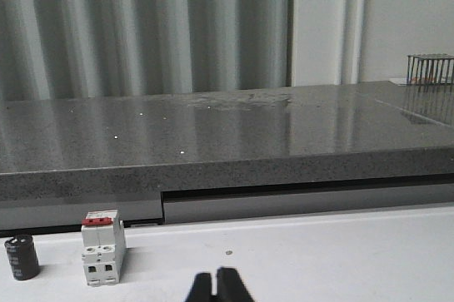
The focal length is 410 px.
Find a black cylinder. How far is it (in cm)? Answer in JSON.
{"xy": [19, 247], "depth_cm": 46.8}
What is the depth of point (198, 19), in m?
1.009
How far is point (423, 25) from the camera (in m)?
1.096
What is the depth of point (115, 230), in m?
0.470
